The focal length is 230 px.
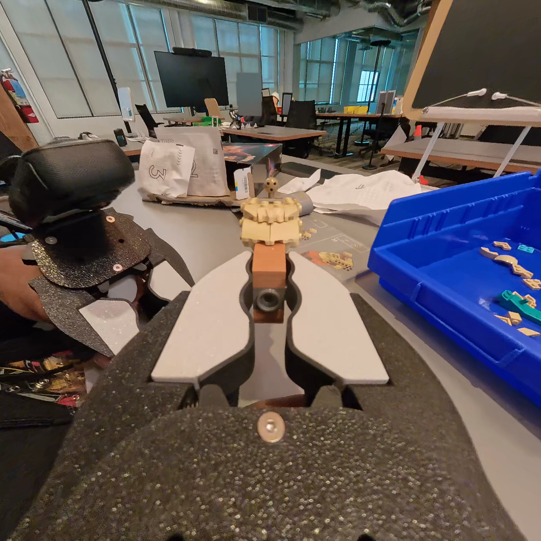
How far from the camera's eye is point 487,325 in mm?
167

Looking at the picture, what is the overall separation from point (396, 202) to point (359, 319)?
19.6 centimetres

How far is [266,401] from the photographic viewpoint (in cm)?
17.5

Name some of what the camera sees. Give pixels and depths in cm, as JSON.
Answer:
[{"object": "extinguisher", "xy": [14, 93], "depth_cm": 195.4}, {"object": "booklet", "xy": [336, 252], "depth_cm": 34.0}, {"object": "barcode sticker", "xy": [241, 183], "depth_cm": 50.3}, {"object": "box", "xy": [252, 155], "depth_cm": 57.9}, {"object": "tan-and-brown model", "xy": [270, 225], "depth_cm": 12.4}]

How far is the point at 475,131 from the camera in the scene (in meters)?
4.76

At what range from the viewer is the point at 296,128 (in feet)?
10.41

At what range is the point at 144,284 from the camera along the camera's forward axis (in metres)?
0.21

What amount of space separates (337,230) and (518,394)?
0.931ft

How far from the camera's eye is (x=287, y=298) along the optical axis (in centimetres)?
10.9

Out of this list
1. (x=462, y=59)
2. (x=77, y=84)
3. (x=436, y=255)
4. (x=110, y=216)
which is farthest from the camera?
(x=77, y=84)

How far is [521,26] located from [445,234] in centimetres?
41.4

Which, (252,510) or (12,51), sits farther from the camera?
(12,51)

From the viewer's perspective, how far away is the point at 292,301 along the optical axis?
0.340 feet

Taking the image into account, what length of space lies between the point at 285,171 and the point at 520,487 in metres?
0.75

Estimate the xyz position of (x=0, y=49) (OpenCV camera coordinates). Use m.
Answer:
(-4.863, -3.983, 4.095)

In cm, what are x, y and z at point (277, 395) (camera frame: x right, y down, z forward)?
(0.6, 9.9, 17.9)

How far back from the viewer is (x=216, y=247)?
0.37 metres

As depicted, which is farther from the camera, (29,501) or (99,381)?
(29,501)
